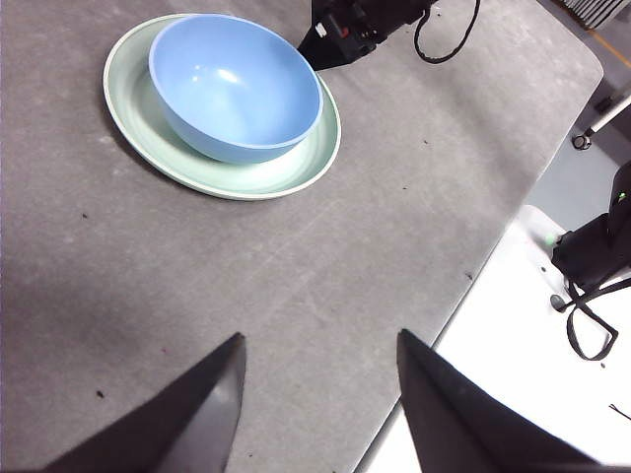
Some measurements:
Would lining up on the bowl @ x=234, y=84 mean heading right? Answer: no
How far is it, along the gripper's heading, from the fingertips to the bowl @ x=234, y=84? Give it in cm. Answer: around 34.0 cm
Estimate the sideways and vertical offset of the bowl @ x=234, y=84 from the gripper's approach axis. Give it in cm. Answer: 8.4 cm to the left / 5.8 cm up
